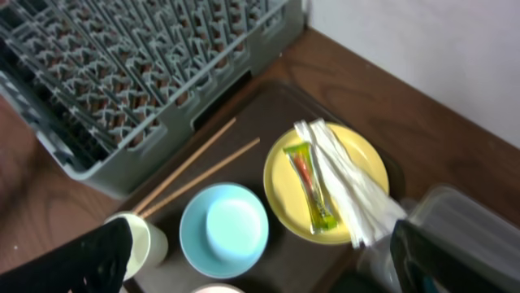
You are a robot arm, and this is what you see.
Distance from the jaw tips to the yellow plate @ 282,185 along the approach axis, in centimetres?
28.1 centimetres
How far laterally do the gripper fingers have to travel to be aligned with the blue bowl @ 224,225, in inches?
2.0 inches left
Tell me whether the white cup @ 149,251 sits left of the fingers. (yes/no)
Yes
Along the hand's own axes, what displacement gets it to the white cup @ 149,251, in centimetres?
13.4 centimetres left / 18.0 centimetres down / 16.6 centimetres forward
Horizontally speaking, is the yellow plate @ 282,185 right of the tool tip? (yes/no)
Yes
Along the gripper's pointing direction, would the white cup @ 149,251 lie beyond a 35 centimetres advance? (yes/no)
No
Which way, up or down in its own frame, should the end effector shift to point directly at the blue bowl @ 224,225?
Down
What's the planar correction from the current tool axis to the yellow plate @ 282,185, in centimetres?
3.7 centimetres right / 16.0 centimetres down
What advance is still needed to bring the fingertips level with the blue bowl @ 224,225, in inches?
9.5 inches
